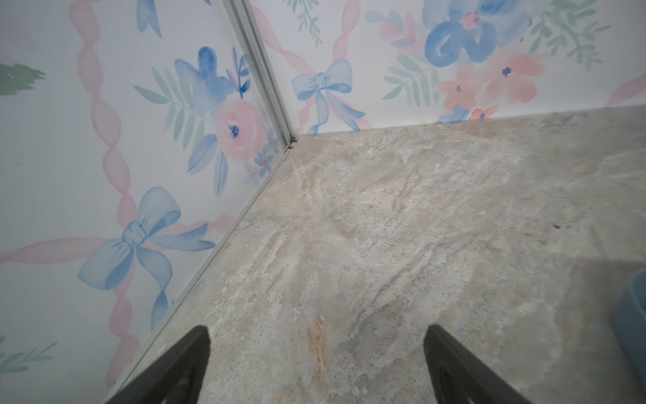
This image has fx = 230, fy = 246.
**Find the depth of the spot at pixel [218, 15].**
around 40.2 cm

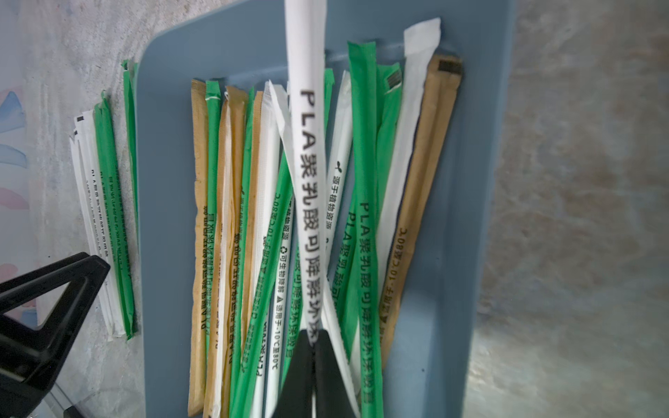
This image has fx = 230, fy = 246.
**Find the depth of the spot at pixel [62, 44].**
around 28.6 cm

